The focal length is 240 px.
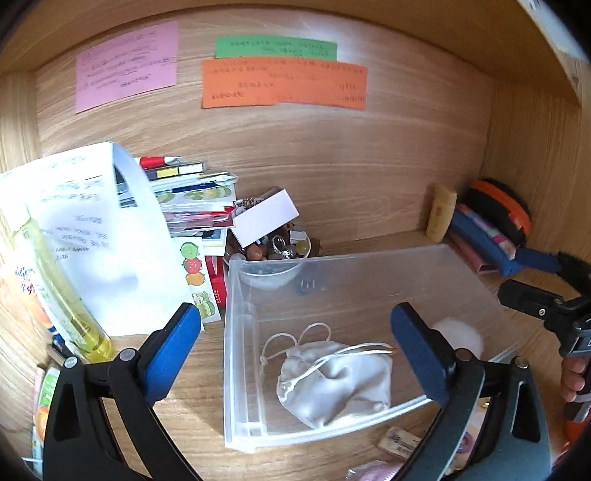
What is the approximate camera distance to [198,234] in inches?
8.00

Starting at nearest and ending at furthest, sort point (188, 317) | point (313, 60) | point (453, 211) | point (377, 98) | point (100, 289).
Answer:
point (188, 317)
point (100, 289)
point (313, 60)
point (377, 98)
point (453, 211)

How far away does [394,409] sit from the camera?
10.7 centimetres

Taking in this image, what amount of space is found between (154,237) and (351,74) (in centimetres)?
29.1

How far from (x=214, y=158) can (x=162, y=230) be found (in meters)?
0.14

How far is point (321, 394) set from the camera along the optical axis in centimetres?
13.3

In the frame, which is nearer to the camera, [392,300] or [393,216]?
[392,300]

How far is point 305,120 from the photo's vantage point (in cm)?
26.9

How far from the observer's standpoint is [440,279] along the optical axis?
0.853ft

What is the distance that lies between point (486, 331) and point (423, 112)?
0.32 metres

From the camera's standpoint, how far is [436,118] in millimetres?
303

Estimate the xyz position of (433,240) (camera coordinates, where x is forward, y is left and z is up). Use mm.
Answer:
(391, -260, 0)

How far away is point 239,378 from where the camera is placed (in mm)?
139

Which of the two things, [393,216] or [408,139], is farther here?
[393,216]

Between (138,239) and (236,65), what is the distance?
21.2cm

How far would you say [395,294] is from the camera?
0.28 metres

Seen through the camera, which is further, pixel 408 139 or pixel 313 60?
pixel 408 139

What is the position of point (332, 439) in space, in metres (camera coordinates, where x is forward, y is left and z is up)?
(0.144, -0.031, -0.168)

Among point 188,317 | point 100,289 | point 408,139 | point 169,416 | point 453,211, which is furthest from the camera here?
point 453,211

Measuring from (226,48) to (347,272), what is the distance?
0.29m

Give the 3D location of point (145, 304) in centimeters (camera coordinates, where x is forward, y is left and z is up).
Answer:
(19.8, 15.2, -6.5)

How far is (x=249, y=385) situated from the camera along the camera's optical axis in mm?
180

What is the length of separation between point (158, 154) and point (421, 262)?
13.78 inches
